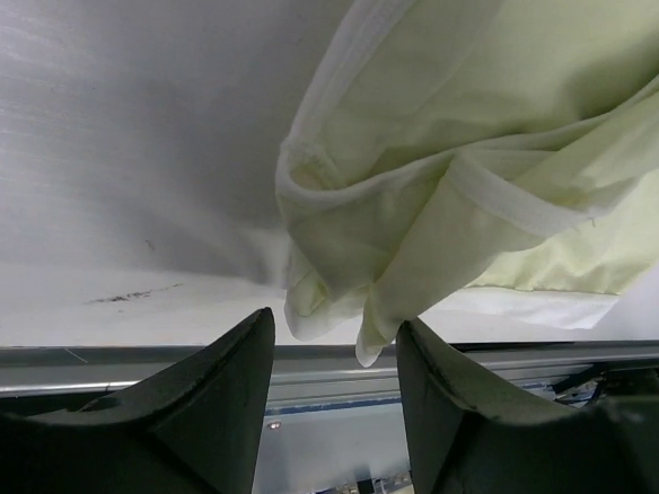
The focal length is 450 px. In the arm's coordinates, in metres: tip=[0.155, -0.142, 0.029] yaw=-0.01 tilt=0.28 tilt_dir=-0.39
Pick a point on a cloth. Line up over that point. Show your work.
Cloth: at (497, 152)
Spot straight below the gripper: (332, 304)
Error right in the image ≈ 0.047 m
Error up in the image ≈ 0.052 m
Image right, in the arm's axes = (cos(yaw), sin(yaw)) = (cos(-0.01), sin(-0.01)) = (1.000, -0.010)
Image up, in the arm's axes = (-sin(yaw), cos(yaw)) = (0.010, 1.000)
Move = error right × image right + error up × image up = 0.047 × (1.000, -0.010) + 0.052 × (0.010, 1.000) = (0.048, 0.052) m
New position = tip + move = (0.155, -0.142) + (0.048, 0.052) = (0.203, -0.090) m
Distance to move = √(0.048² + 0.052²) = 0.071 m
Already lined up (within 0.02 m)? 0.071 ≥ 0.02, so no
